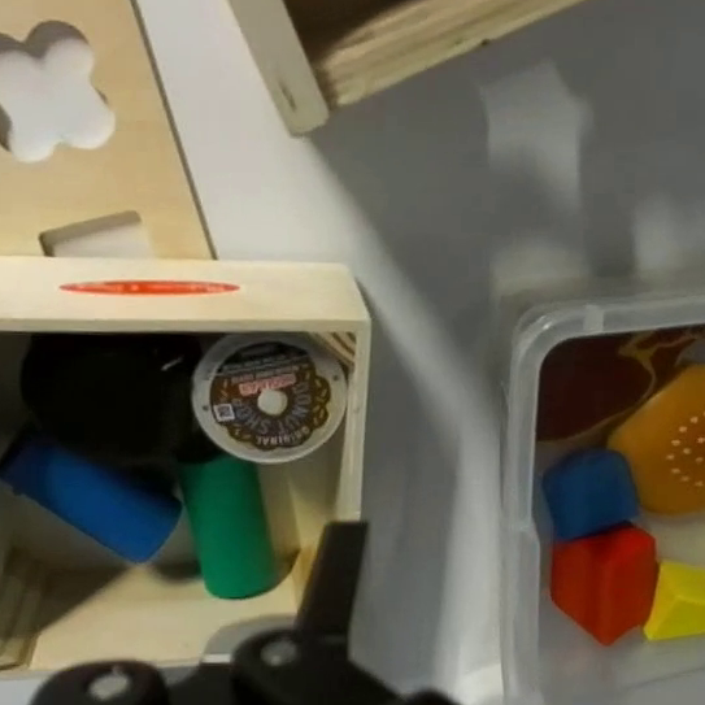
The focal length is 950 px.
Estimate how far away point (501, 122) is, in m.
0.346
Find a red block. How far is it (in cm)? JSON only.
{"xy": [600, 564], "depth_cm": 39.3}
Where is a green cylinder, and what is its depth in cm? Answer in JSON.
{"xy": [220, 482], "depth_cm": 34.9}
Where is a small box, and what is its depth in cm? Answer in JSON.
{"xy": [64, 605], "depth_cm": 36.1}
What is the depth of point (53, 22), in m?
0.302
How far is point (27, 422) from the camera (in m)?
0.339
